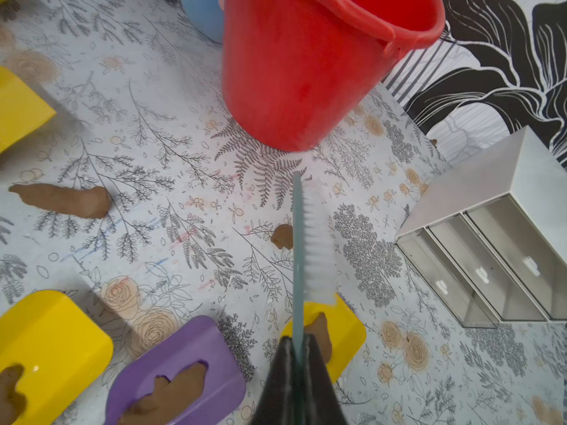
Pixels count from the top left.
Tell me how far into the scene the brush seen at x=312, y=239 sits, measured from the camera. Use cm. Roughly 12.0 cm.
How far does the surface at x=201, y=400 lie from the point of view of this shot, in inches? About 7.4 in.
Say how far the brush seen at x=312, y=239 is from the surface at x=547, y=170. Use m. About 0.348 m.
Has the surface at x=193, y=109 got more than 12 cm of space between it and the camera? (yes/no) Yes
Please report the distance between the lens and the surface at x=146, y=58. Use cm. The depth is 29.2 cm.
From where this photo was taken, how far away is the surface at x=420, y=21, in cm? 22.2 cm from the camera.
